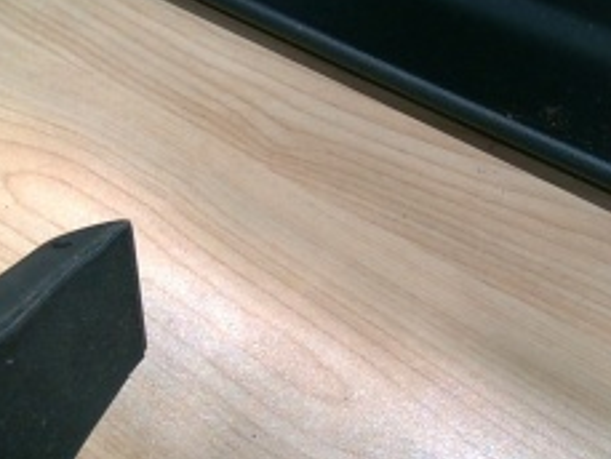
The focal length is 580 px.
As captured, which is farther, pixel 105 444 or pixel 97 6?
pixel 97 6

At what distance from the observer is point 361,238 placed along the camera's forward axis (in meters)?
0.16

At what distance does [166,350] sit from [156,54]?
0.11 m

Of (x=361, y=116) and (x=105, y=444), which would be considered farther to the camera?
(x=361, y=116)

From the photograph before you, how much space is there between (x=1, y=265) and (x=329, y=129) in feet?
0.32

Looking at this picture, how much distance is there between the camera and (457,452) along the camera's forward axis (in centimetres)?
12.3

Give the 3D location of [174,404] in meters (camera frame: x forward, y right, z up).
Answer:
(0.125, -0.027, -0.036)

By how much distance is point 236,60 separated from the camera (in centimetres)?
20.3

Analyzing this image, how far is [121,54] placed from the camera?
19.8cm

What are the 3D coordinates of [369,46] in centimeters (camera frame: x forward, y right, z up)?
(20.4, 2.3, 6.6)

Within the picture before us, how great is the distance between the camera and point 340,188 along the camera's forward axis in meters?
0.17

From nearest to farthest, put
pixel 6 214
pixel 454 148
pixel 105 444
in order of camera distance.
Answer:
pixel 105 444 → pixel 6 214 → pixel 454 148

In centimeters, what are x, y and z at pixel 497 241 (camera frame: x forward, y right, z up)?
(16.2, 5.5, -0.3)

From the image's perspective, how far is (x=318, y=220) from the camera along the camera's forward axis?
0.16 metres

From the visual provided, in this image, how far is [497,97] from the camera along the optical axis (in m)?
0.19

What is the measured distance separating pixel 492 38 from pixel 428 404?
14.8cm

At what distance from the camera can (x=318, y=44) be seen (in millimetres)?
206

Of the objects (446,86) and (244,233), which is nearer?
(244,233)

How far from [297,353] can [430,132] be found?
0.305ft

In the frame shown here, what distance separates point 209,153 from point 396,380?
0.278 ft

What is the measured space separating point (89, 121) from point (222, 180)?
1.77 inches

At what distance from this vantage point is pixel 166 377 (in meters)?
0.13

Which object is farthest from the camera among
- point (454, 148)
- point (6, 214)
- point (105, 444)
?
point (454, 148)
